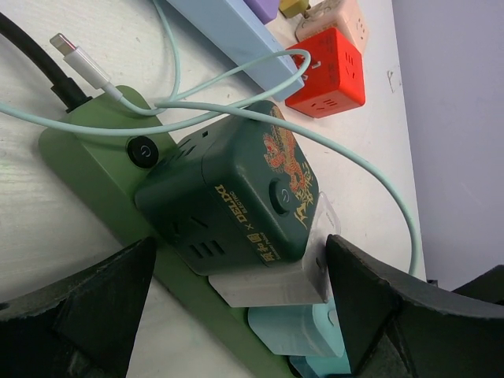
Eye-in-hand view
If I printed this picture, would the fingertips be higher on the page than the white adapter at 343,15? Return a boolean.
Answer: False.
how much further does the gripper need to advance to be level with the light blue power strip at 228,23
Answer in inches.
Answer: Something like 5.1 in.
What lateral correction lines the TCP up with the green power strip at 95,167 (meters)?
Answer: Roughly 0.058 m to the left.
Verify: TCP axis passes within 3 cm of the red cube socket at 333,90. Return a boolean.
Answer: False
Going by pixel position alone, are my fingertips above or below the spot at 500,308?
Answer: The fingertips appear above the spot at 500,308 in the photo.
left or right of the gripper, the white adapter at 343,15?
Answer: From what I can see, right.
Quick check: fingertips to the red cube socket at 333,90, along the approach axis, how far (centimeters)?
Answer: 16.4 cm forward.
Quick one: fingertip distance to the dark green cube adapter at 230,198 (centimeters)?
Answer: 4.6 cm.
